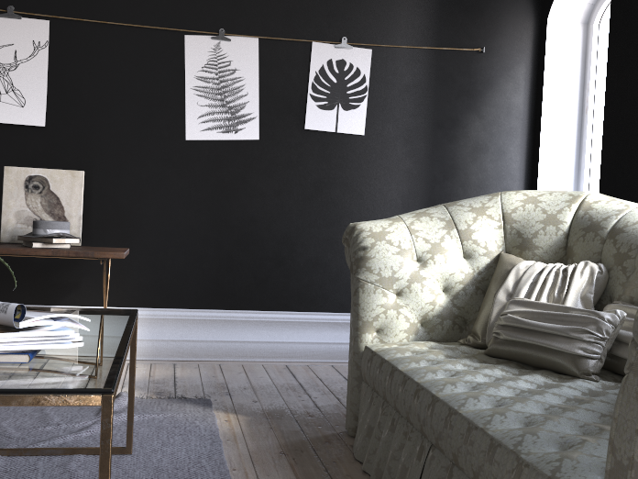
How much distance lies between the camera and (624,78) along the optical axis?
453 cm

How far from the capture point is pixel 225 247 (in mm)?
5277

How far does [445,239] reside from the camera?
11.9 ft

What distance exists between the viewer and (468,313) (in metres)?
3.58

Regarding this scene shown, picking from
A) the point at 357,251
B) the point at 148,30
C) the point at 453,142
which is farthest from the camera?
the point at 453,142

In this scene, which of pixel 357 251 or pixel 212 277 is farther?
pixel 212 277

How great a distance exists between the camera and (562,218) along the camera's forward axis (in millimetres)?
3513

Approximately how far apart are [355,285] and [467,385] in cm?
109

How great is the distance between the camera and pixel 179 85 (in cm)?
519

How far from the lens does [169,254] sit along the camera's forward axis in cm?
522

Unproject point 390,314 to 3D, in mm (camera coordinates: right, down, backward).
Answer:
(313, 325, -3520)

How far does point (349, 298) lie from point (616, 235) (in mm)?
2424

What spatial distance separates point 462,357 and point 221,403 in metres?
1.49

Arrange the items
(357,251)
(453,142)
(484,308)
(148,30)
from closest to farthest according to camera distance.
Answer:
1. (484,308)
2. (357,251)
3. (148,30)
4. (453,142)

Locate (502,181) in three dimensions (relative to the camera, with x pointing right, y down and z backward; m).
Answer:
(1.28, -0.40, -5.61)

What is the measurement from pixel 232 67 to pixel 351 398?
2570mm

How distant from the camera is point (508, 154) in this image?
221 inches

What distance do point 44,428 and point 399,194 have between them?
2855 mm

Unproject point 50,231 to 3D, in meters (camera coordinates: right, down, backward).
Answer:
(-1.45, -0.04, -4.46)

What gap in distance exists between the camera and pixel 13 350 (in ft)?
6.47

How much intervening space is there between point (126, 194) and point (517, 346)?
9.91ft

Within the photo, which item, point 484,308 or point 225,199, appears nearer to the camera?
point 484,308
